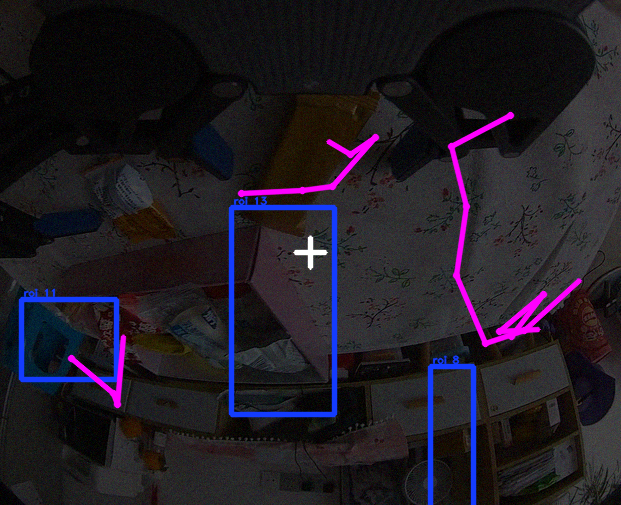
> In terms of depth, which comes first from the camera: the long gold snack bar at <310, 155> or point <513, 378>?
The long gold snack bar at <310, 155>.
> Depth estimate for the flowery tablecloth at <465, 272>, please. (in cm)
21.7 centimetres.
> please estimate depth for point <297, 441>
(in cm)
77.2 centimetres.
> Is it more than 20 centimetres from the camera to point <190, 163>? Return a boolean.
False
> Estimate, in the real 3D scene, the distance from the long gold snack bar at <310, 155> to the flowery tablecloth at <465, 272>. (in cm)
16.7 centimetres.
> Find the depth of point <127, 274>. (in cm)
18.8 centimetres.
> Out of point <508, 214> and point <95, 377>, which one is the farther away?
Point <95, 377>.
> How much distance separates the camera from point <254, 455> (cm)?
78.9 centimetres.
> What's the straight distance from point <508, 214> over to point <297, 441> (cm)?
91.5 centimetres.
